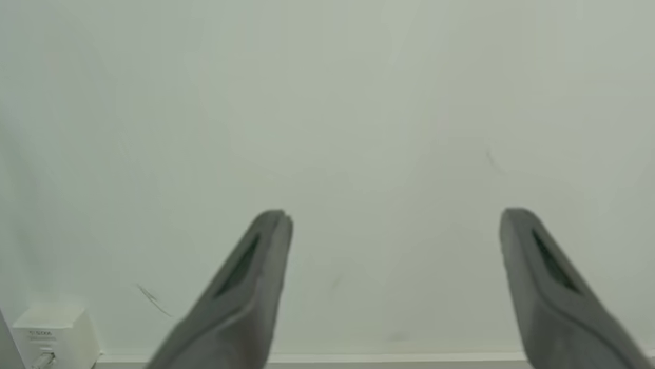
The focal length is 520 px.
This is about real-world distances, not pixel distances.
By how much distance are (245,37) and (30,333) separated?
0.514 meters

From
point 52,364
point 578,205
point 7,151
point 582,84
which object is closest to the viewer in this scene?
point 582,84

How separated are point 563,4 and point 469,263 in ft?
1.102

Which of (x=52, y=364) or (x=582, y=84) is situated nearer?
(x=582, y=84)

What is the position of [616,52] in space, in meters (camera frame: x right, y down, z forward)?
(0.321, -0.148, 0.540)

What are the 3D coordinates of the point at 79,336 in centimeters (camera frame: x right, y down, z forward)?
(-34.8, 21.6, 76.1)

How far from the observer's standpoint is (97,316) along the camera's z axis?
77.9 cm

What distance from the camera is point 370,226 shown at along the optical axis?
666 millimetres

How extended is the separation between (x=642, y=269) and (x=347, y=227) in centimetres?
39.7

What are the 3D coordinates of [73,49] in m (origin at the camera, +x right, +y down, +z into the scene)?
(-0.291, -0.157, 0.622)

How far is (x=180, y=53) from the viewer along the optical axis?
608 millimetres

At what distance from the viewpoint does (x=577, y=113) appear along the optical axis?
1.878ft

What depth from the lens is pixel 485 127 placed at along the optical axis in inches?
23.35

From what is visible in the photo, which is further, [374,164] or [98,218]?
[98,218]

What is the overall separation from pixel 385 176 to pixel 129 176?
32.4 cm

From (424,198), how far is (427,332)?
212 mm

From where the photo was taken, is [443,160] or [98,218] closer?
[443,160]

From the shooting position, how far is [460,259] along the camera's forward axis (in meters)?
0.669

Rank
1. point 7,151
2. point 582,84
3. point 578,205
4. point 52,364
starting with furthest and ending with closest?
point 52,364
point 7,151
point 578,205
point 582,84

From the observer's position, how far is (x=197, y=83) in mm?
619

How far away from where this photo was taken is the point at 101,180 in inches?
27.03

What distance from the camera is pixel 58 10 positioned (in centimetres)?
60.6

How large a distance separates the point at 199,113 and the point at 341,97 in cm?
17.1
